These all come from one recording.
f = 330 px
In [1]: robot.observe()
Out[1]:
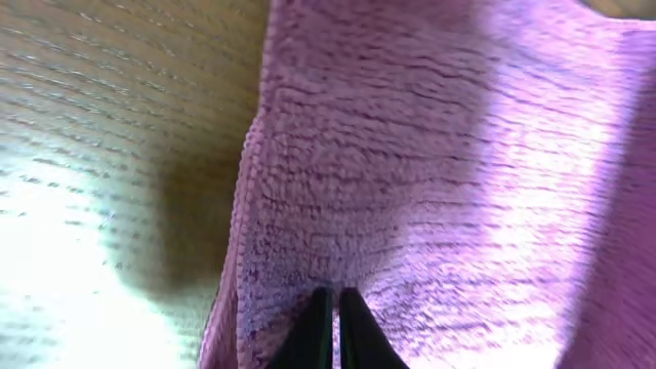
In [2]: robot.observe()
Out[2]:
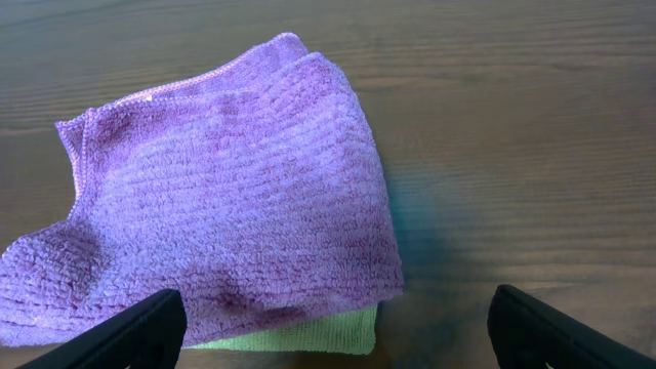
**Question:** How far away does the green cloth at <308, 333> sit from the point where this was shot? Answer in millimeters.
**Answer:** 155 millimetres

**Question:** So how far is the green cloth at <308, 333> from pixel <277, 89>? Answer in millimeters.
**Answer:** 131 millimetres

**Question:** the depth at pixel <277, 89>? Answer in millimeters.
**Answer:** 191 millimetres

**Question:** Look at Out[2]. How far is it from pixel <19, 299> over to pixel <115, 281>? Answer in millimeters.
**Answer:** 30 millimetres

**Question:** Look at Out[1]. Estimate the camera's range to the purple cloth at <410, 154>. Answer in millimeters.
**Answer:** 110 millimetres

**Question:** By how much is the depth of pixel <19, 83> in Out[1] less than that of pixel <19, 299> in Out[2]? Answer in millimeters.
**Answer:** 49 millimetres

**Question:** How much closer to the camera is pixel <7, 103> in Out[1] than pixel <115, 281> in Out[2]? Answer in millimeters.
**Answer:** 62 millimetres

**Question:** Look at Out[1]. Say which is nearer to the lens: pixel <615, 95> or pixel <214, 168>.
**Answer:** Pixel <214, 168>

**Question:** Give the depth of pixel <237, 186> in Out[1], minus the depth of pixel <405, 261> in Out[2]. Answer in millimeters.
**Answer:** -109 millimetres

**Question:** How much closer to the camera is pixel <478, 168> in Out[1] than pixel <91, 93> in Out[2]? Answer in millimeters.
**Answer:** 216 millimetres

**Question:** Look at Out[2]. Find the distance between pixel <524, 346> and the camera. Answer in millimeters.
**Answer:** 74 millimetres

